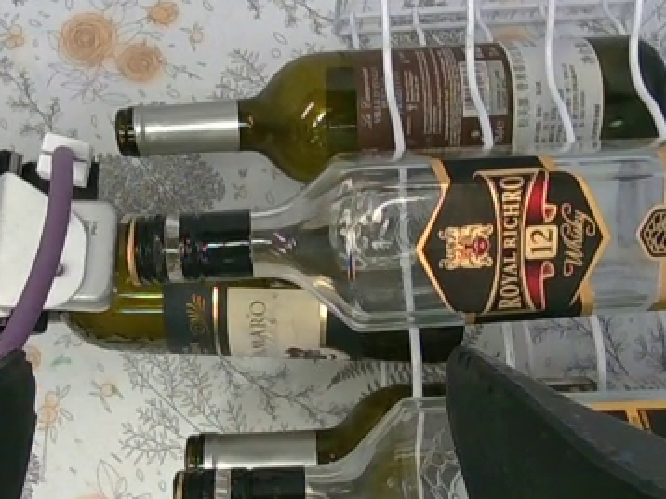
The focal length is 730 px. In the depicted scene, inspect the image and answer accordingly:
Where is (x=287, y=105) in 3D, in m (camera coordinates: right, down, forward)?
(-0.025, -0.077, 0.394)

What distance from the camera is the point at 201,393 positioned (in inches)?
17.88

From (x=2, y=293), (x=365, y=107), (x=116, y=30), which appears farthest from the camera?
(x=116, y=30)

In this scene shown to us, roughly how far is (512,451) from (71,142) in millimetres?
208

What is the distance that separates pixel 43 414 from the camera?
44.4cm

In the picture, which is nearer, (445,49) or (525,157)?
(525,157)

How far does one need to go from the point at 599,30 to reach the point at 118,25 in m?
0.33

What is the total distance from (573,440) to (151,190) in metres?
0.41

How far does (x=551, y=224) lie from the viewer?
278 mm

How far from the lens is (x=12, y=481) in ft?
0.42

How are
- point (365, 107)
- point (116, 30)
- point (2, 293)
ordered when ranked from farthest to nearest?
point (116, 30) > point (365, 107) > point (2, 293)

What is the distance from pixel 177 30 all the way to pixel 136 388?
0.24m

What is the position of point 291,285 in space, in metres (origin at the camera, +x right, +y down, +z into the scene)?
(-0.022, 0.018, 0.365)

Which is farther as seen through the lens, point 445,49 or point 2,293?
point 445,49

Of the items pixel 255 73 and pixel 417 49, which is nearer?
pixel 417 49

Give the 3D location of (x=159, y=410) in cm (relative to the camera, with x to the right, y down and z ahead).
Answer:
(-11.0, 10.2, 45.0)

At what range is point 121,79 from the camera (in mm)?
489

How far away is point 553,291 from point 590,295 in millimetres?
15

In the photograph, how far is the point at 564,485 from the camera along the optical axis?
9.9 cm

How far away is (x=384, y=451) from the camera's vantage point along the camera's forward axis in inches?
10.88

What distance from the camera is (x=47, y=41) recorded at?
49.0 centimetres

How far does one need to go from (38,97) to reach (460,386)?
1.399 feet

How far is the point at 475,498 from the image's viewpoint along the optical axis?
0.14 metres
